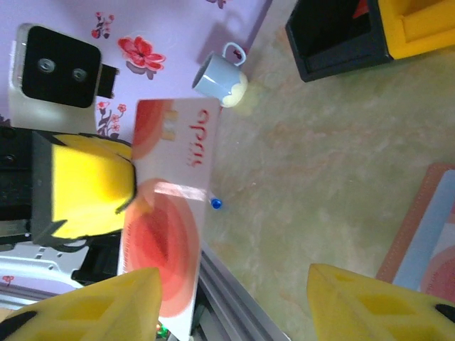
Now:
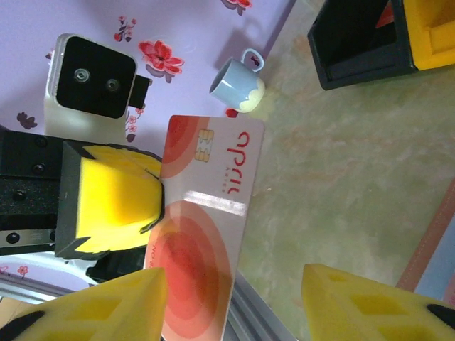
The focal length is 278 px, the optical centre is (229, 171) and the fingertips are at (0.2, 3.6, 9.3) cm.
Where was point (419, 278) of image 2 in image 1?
[398, 266]
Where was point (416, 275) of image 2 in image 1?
[396, 263]
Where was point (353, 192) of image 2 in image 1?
[335, 183]
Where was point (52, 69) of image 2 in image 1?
[15, 60]
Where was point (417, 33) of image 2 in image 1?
[391, 22]
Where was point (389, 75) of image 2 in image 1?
[367, 65]
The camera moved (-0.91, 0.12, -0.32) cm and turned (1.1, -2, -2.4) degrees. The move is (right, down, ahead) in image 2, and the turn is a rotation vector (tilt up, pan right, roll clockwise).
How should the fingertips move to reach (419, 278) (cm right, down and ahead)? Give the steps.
Match in image 1: (398, 266)
Lens distortion: small
Corrected for the turn = (398, 266) rotated by (-1.1, 2, 2.4) degrees = (408, 282)
Shift in x = 408 - 419 = -11 px
Pixels from centre = 408 - 229 = 179 px
Depth = (focal length × move right - pixels from centre × move ahead) / shift = (278 × (-0.91) - 179 × (-0.32)) / (-11) = (-252.98 - (-57.28)) / (-11) = -195.7 / (-11) = 17.8 cm
Right of the camera ≈ 12.3 cm
Down from the camera ≈ 7.0 cm
From the fingertips = (right, down, depth) - fingertips = (12.3, 7.0, 17.8) - (0.2, 3.6, 9.3) = (12.1, 3.4, 8.5) cm
Between the fingers? no
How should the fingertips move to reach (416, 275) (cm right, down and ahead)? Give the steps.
Match in image 1: (396, 263)
Lens distortion: small, but the shift is too small to rely on once the turn is undone
Depth ≈ 17.5 cm
Right of the camera ≈ 12.0 cm
Down from the camera ≈ 6.7 cm
From the fingertips = (right, down, depth) - fingertips = (12.0, 6.7, 17.5) - (0.2, 3.6, 9.3) = (11.8, 3.1, 8.2) cm
Between the fingers? no
